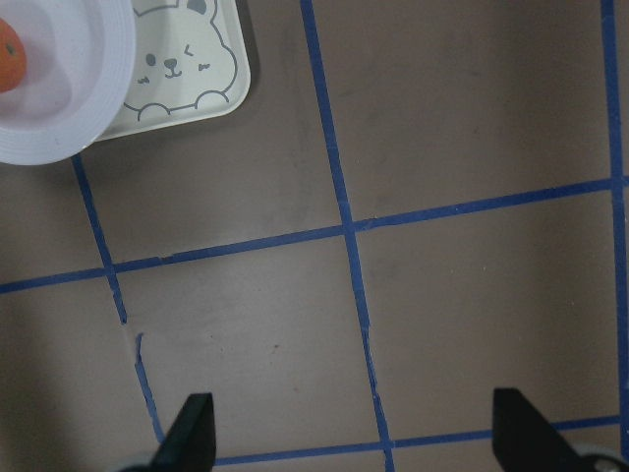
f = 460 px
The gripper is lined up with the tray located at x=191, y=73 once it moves 12.3 cm left and 17.3 cm up.
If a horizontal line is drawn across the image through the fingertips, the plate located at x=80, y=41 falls above it.
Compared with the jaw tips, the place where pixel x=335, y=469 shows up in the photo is lower.
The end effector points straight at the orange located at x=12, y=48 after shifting 26.9 cm left and 19.0 cm up.
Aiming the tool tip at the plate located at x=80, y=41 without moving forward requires 22.3 cm left and 20.2 cm up.
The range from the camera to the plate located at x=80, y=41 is 40.4 cm.
